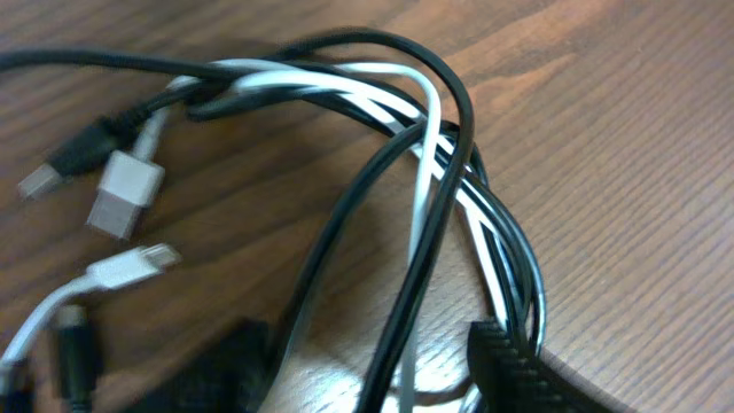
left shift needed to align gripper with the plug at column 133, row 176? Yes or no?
Yes.
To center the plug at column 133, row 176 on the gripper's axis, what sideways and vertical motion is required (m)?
Move 0.075 metres to the left and 0.029 metres up.
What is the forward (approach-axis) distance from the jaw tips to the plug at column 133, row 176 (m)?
Close to 0.039 metres.
